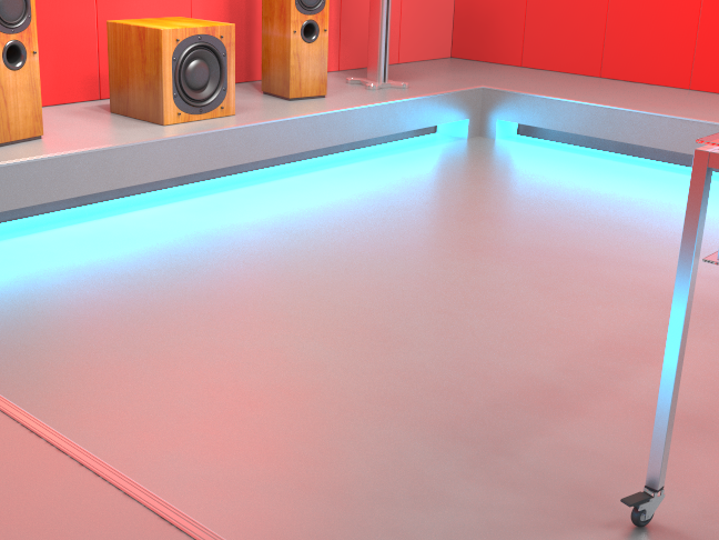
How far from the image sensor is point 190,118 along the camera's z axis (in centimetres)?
377

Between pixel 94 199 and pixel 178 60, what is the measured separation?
0.61 meters

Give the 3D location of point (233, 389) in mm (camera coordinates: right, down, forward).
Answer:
(-281, 266, 2196)

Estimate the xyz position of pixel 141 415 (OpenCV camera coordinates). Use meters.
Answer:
(-0.46, 0.30, 2.07)

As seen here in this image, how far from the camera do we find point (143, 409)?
2090 mm

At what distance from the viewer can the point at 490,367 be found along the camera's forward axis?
7.75ft

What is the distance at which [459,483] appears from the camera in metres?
1.86

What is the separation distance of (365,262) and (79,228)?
39.0 inches

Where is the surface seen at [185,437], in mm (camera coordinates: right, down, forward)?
(-351, 337, 1986)

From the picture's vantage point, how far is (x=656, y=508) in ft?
5.74

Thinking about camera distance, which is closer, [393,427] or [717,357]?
[393,427]

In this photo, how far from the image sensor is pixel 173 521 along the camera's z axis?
127 centimetres

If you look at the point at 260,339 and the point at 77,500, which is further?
the point at 260,339

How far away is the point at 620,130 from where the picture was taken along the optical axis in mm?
4453

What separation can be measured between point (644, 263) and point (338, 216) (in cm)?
106

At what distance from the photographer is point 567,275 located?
9.90ft

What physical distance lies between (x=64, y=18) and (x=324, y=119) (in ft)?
3.70

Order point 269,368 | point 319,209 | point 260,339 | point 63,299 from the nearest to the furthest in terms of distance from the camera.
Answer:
point 269,368 < point 260,339 < point 63,299 < point 319,209

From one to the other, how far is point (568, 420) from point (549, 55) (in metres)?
3.75

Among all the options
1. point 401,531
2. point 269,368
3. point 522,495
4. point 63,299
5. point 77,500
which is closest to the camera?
point 77,500

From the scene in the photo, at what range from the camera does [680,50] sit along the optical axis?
16.4ft

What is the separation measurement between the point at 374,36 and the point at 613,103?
116 centimetres

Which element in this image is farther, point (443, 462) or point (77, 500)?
point (443, 462)
